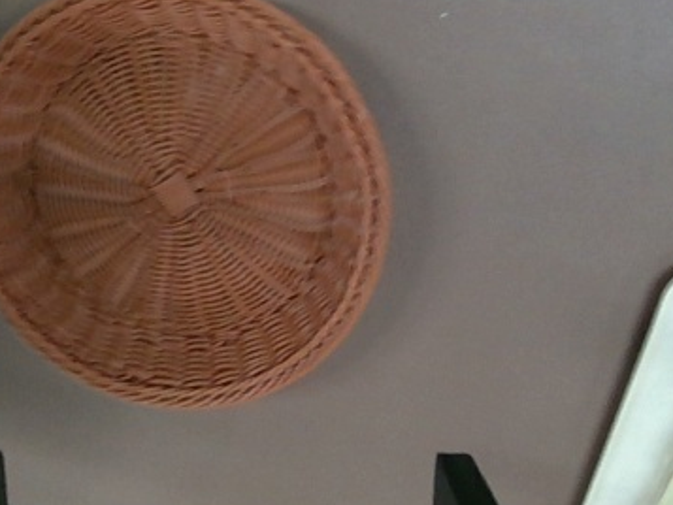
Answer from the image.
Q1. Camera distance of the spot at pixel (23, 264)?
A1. 510 mm

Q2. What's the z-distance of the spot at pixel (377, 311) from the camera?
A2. 540 mm

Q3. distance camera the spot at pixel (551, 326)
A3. 536 mm

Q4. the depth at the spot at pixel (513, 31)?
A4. 471 mm

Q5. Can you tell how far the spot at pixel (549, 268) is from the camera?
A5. 521 mm

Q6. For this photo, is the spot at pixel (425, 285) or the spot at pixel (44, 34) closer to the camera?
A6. the spot at pixel (44, 34)

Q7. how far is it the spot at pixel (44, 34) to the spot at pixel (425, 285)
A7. 307 mm

